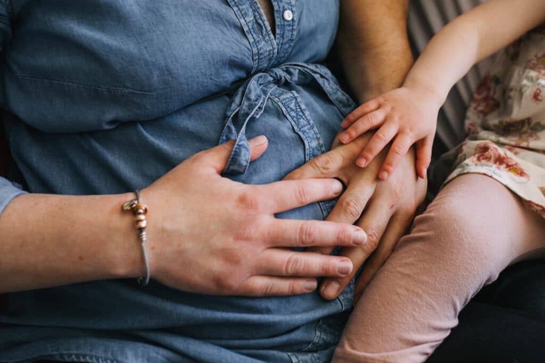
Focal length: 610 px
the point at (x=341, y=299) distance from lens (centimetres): 53
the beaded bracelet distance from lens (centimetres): 45
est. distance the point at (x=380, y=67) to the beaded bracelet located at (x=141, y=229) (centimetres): 32
